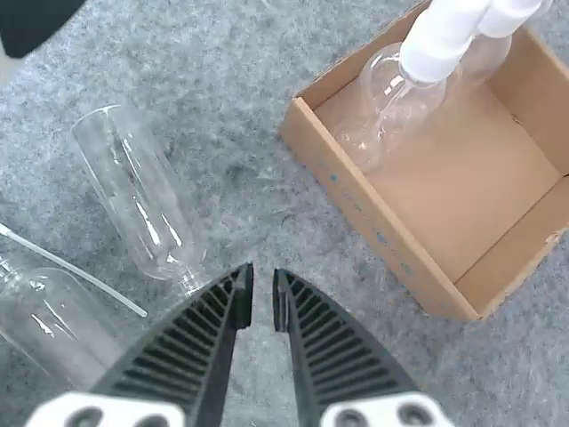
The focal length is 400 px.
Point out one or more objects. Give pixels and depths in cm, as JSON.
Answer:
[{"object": "box", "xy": [381, 236], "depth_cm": 23.7}]

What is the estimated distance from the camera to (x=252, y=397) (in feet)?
0.768

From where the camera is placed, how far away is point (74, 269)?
23.5cm

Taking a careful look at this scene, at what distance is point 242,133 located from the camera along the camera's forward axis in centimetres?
27.0

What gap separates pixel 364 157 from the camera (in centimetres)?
27.1

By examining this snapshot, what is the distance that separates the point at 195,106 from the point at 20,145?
109 mm

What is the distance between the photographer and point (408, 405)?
0.076 meters

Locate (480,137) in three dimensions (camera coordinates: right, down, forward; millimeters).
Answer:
(139, -57, 298)

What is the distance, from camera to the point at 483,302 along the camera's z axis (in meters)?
0.233

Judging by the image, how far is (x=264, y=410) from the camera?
0.233 m

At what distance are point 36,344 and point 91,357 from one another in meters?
0.030

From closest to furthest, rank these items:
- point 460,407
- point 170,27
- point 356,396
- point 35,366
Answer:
point 356,396 < point 35,366 < point 460,407 < point 170,27

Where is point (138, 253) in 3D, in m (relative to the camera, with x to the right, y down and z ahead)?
(-0.093, 0.023, 0.242)

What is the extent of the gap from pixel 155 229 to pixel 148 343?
0.162m

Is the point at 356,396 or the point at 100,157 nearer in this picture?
the point at 356,396

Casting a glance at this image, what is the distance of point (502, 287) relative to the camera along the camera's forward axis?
23.5 cm

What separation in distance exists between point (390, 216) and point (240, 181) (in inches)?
3.98
